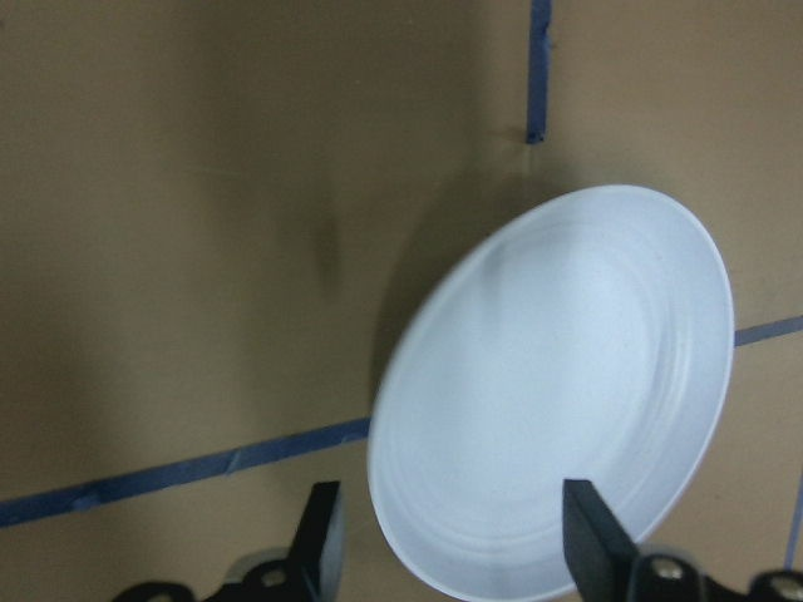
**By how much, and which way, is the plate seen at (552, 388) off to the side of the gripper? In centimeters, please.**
Right: 6 centimeters

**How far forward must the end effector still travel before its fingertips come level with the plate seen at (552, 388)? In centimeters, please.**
12 centimeters

